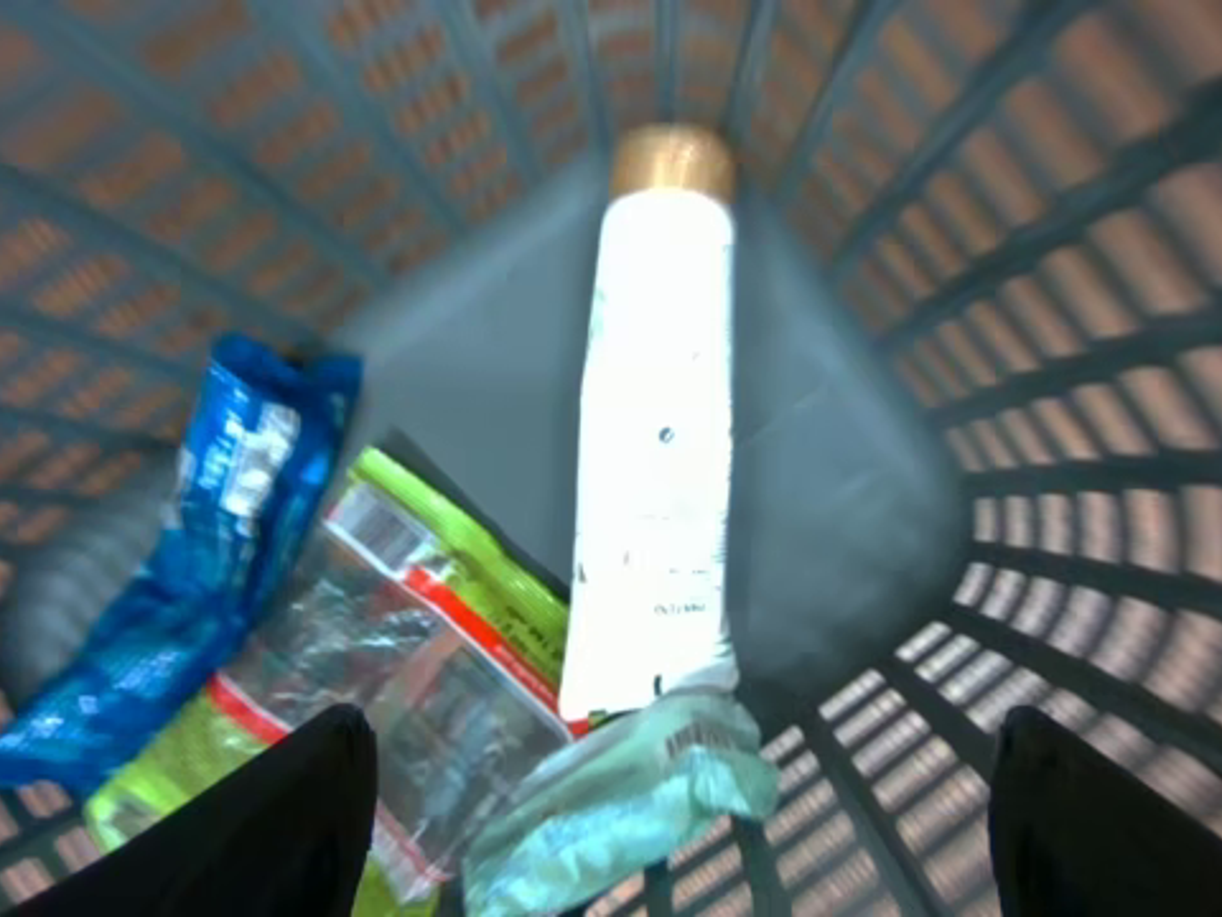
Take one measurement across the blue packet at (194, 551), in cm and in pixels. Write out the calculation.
Physical span ≈ 17.7 cm
Endpoints: (57, 780), (305, 368)
Span in the image = sqrt((305 - 57)^2 + (780 - 368)^2) = 481 px
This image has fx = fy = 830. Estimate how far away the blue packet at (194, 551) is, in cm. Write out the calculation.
Distance = focal length * physical span / span in the image = 830 * 17.7 / 481 = 30.5 cm
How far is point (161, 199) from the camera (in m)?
0.217
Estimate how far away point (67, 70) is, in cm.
17.1
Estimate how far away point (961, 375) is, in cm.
27.8
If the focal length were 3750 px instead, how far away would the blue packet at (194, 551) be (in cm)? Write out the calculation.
Distance = focal length * physical span / span in the image = 3750 * 17.7 / 481 = 138.0 cm
